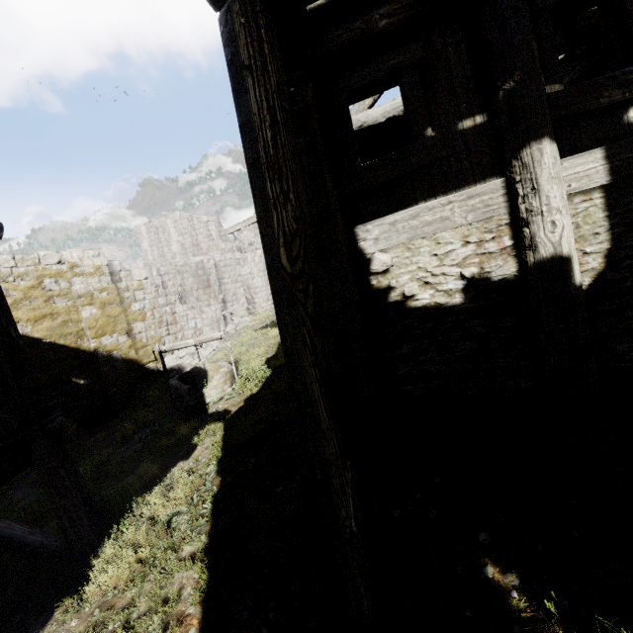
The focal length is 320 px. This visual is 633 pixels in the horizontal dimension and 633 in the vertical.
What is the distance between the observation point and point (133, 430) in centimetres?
1052

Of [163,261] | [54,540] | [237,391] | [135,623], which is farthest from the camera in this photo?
[163,261]

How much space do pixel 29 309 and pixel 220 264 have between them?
14.7 metres

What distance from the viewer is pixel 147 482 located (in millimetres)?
6598

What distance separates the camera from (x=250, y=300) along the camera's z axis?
2131 centimetres

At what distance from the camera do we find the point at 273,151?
89.4 inches

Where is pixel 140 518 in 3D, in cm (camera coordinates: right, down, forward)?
(-283, 326, 510)

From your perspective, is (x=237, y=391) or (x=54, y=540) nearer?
(x=54, y=540)

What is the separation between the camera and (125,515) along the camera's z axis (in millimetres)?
5504

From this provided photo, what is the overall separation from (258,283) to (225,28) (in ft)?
62.0

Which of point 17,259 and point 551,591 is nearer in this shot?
point 551,591

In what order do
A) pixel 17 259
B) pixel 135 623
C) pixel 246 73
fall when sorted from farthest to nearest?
pixel 17 259 → pixel 135 623 → pixel 246 73

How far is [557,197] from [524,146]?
676mm

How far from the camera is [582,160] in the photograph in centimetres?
369

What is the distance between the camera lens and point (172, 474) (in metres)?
6.63

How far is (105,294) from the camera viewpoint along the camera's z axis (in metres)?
13.0

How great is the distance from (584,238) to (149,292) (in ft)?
51.6

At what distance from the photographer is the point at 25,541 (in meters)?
4.95

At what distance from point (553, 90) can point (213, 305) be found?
649 inches

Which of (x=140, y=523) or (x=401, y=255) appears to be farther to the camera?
(x=140, y=523)

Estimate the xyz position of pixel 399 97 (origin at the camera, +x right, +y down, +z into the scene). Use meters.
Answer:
(6.05, -16.04, 23.17)

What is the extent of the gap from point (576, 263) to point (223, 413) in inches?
312

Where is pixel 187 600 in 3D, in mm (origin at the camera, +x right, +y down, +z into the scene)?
(-1429, 3148, 3504)
